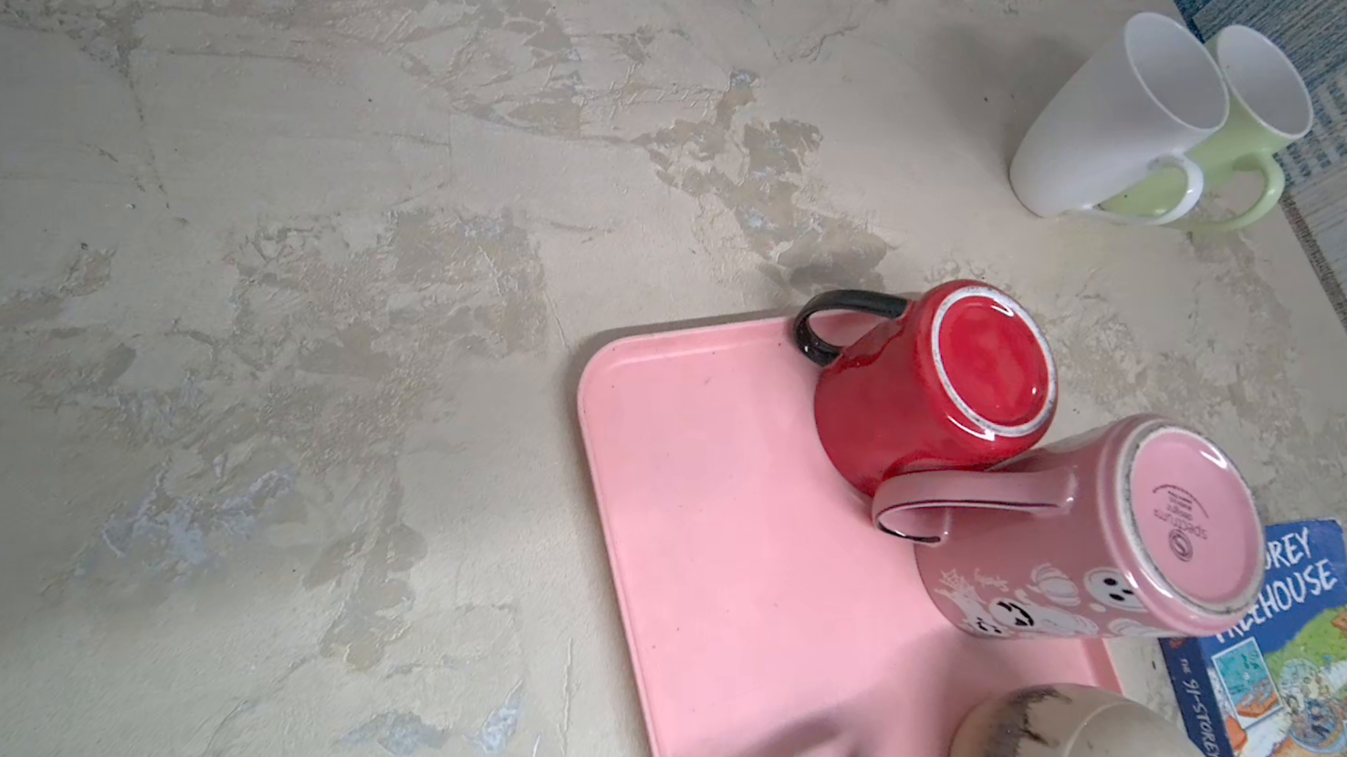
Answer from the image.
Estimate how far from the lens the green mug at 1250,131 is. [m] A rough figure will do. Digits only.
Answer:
0.39
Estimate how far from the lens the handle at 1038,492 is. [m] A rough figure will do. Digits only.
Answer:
0.26
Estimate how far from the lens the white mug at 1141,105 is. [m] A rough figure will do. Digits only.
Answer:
0.36
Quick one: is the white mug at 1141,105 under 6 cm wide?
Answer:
No
